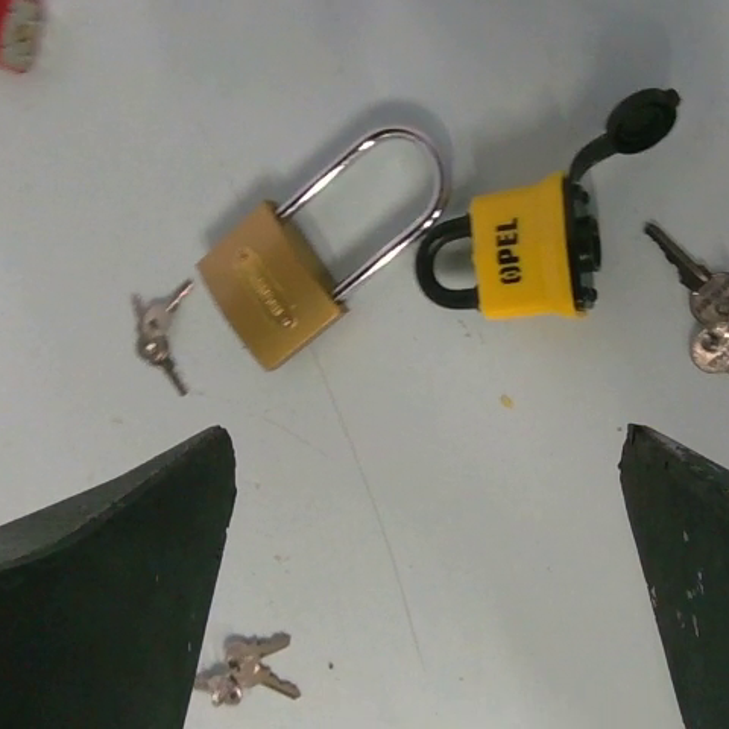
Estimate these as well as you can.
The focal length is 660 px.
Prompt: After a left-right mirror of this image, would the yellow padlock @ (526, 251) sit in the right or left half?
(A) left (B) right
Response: A

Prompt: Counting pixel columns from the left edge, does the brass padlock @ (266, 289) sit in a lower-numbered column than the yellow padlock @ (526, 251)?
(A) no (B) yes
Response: B

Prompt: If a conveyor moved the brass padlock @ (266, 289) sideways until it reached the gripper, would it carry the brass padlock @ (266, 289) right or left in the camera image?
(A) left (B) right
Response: B

